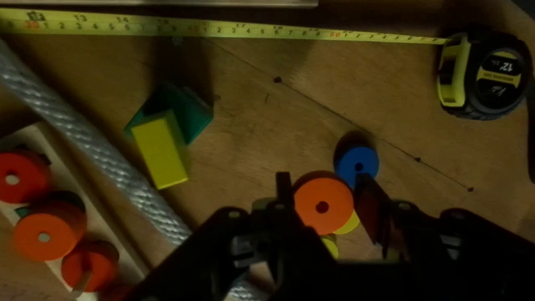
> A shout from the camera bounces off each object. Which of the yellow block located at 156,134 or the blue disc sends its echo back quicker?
The yellow block.
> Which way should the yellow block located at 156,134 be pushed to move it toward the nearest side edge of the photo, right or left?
Left.
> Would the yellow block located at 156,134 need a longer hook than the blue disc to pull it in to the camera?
No.
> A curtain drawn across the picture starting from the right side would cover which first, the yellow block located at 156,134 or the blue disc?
The blue disc.
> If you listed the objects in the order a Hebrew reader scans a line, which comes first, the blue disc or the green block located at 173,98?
The blue disc.
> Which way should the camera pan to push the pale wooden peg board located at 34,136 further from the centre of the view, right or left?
Right.
